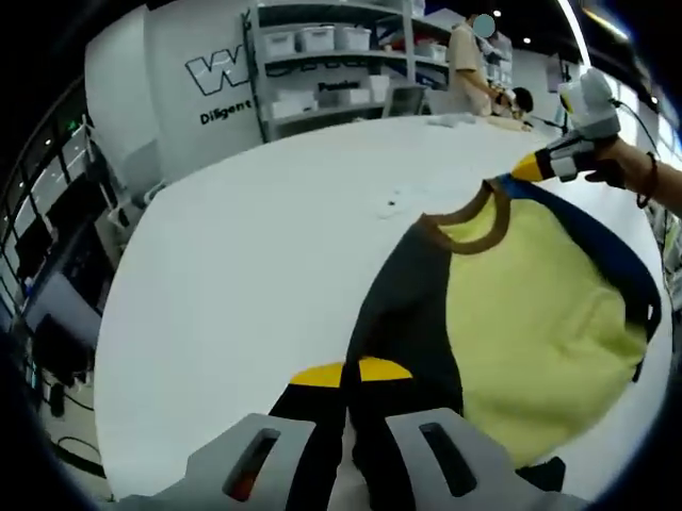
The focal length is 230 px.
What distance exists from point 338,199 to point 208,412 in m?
0.303

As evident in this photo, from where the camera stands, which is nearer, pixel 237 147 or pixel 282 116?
pixel 282 116

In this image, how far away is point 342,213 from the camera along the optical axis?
294 millimetres

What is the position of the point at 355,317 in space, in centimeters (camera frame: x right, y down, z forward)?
(0.8, 5.1, 17.9)

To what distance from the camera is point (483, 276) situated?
6.61 inches

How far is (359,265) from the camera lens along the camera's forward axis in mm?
222

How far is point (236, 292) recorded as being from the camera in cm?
21.1

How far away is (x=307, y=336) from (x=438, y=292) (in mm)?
108

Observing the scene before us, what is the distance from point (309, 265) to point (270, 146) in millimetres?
601

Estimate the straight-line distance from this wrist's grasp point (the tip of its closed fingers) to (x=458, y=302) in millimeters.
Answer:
94

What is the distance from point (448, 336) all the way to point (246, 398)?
0.152 m

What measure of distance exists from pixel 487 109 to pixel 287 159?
4.700 feet

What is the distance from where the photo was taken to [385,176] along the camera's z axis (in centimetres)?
37.2

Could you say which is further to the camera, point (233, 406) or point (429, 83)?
point (429, 83)

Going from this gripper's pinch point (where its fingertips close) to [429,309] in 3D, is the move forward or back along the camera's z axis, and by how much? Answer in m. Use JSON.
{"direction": "forward", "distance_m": 0.025}

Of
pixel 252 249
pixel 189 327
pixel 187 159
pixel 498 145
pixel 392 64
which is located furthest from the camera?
pixel 392 64

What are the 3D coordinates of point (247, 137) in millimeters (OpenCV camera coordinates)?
(-998, -1193, 1929)

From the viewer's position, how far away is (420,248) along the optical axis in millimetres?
195

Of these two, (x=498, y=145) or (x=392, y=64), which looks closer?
(x=498, y=145)

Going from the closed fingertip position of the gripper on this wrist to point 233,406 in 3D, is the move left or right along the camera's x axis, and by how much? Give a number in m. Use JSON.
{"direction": "left", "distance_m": 0.081}

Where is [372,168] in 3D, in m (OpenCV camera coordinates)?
(0.049, -0.162, 0.401)

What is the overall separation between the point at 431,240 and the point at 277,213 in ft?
0.708

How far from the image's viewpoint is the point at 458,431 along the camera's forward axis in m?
0.045

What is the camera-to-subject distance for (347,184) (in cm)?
35.8

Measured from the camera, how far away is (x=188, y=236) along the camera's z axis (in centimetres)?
30.6

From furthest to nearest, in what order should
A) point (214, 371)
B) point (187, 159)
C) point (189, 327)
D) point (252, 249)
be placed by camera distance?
point (187, 159) → point (252, 249) → point (189, 327) → point (214, 371)

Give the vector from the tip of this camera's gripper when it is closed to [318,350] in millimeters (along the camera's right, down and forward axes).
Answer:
(-19, 22, 36)
